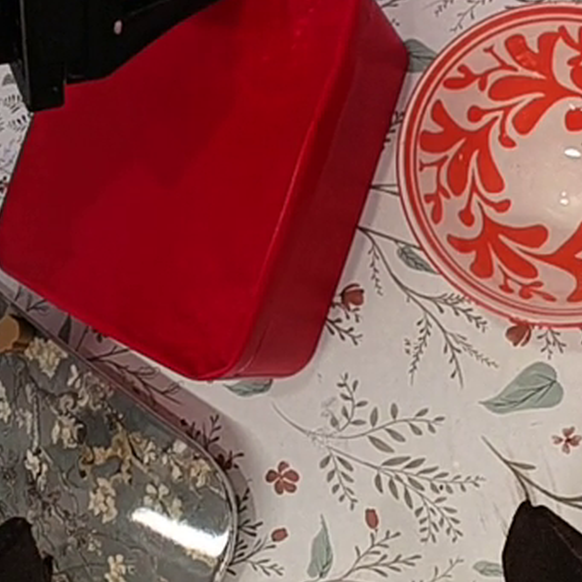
The TCP must translate sideways to align with the red box at x=185, y=205, by 4 cm left.
Measured against the claw, the red-and-white patterned bowl at x=564, y=154 lies right.
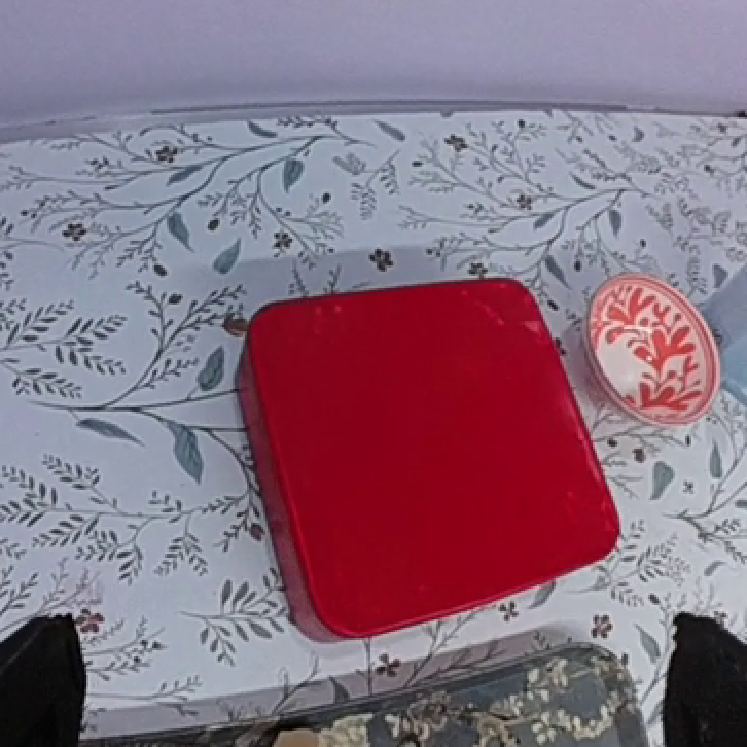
The TCP must translate sideways to align with the red box at x=431, y=476, by 3 cm right.
